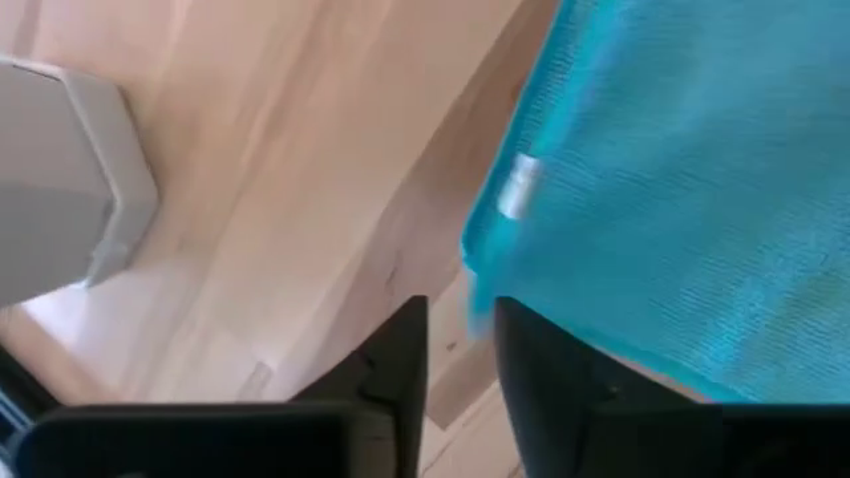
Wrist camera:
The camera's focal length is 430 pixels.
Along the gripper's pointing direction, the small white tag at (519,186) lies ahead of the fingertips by 70 millimetres.
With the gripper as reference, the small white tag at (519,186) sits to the right.
